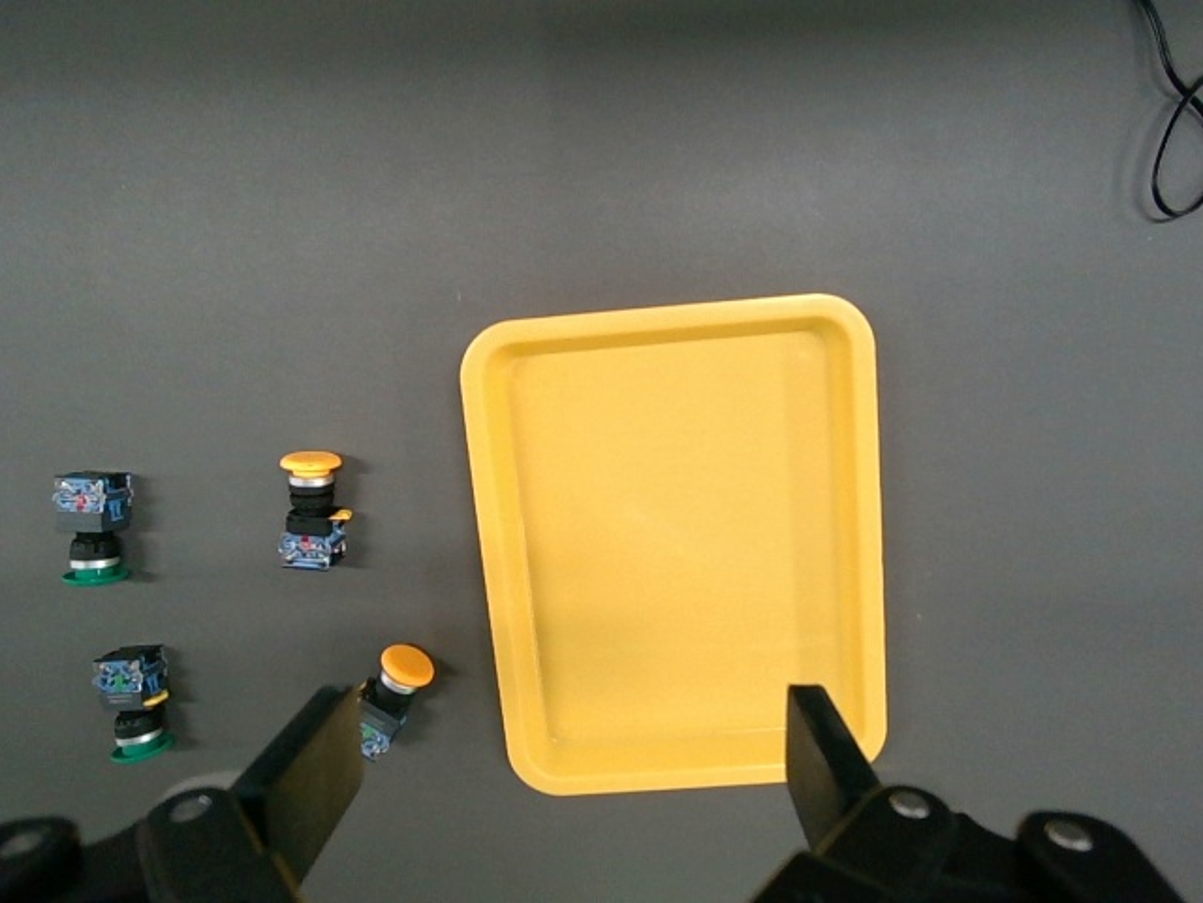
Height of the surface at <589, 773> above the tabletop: 2.5 centimeters
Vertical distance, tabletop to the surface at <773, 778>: 2.5 centimeters
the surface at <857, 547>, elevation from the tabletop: 1.9 centimeters
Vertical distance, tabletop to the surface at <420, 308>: 0.0 centimeters
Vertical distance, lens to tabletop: 49.6 centimeters
